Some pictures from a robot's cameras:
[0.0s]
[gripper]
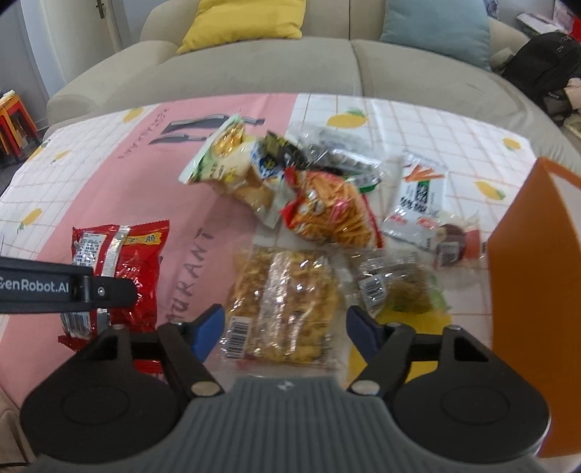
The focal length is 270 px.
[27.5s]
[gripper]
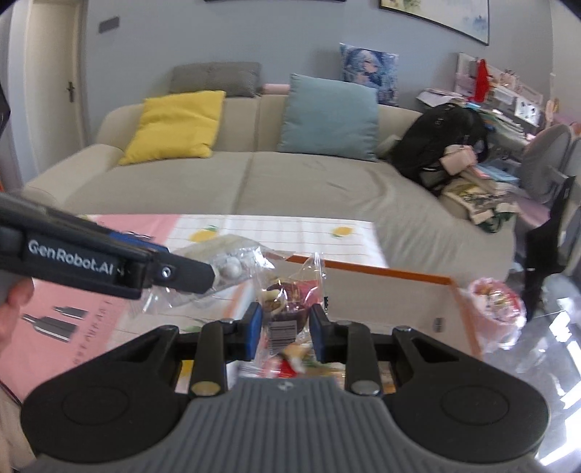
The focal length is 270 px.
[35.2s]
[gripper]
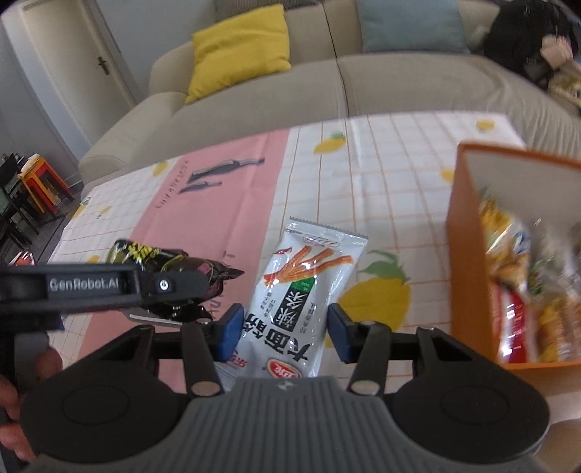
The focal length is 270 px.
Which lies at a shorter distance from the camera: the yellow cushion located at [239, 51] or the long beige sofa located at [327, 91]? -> the long beige sofa
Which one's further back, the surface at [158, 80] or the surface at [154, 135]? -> the surface at [158, 80]
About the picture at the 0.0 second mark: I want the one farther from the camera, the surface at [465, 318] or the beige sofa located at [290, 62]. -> the beige sofa located at [290, 62]
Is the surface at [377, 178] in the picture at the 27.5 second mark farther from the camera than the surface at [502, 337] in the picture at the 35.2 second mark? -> yep
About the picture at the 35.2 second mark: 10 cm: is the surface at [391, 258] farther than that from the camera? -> yep
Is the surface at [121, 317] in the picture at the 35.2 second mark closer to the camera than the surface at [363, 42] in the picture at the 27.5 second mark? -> yep
